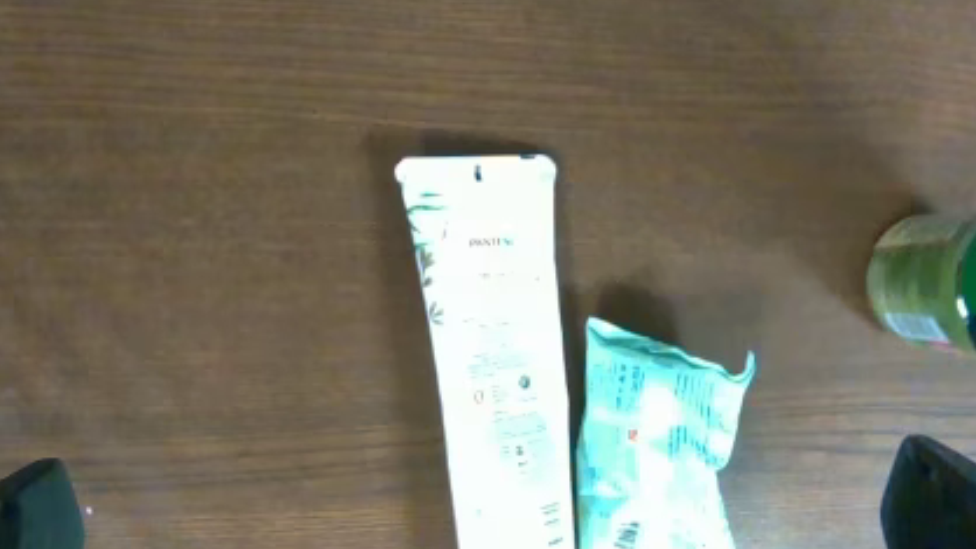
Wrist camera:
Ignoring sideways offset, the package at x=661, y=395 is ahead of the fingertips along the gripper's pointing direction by 0.194 m.
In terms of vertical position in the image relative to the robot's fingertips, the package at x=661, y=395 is further up.
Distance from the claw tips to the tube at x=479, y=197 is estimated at 0.250 m.
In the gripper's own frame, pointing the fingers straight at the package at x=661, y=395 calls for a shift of 0.086 m right and 0.138 m down.
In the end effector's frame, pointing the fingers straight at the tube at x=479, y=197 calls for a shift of 0.007 m right and 0.065 m down.
